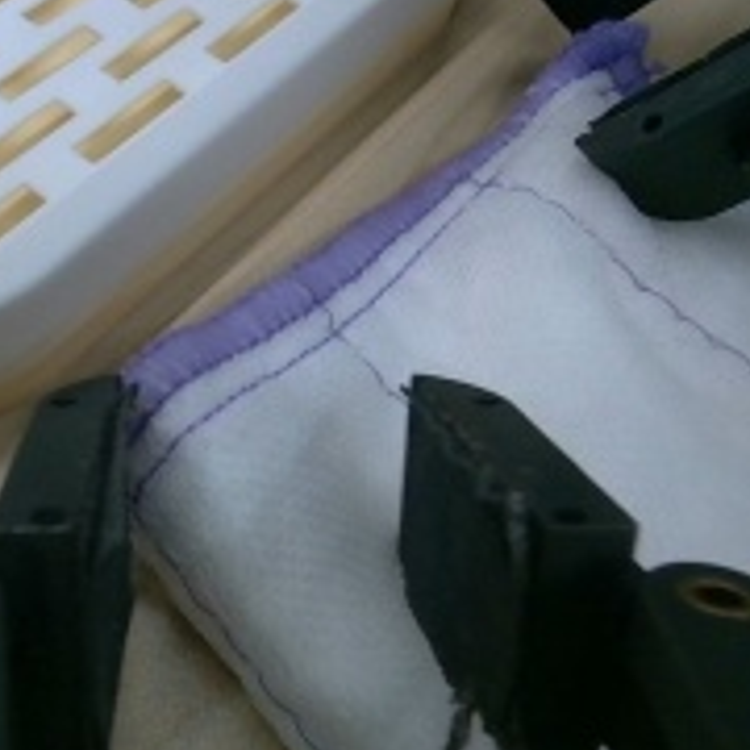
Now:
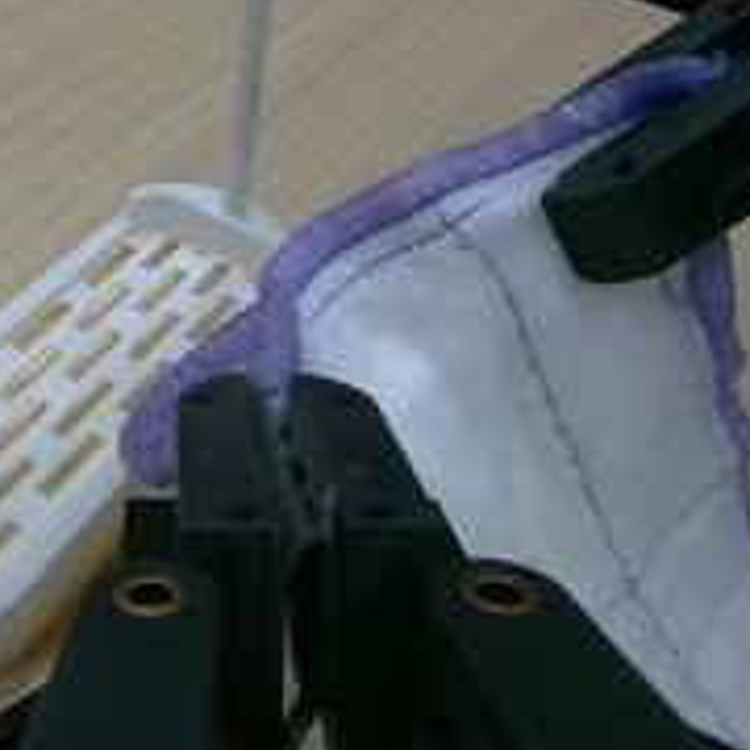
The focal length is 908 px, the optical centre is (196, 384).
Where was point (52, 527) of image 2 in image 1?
[95, 189]
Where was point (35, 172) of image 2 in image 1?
out of view
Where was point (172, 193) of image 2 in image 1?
out of view
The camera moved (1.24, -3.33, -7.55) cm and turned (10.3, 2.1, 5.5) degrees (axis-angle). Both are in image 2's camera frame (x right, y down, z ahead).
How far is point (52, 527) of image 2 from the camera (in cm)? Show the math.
Match in image 1: (95, 189)
Lens distortion: small
Corrected for the turn = (95, 189) rotated by (-10.3, -2.1, -5.5) degrees = (53, 366)
Parallax in y = 366 - 527 = -161 px
Pixels from centre = 366 - 384 = -18 px
Depth = (focal length * move down - pixels from centre * move ahead) / parallax = (908 * (-3.33) - (-18) * (-7.55)) / (-161) = (-3023.64 - 135.9) / (-161) = -3159.54 / (-161) = 19.6 cm
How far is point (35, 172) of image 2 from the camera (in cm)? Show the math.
Match in image 1: out of view, so can't triangulate
Estimated depth: about 31.5 cm
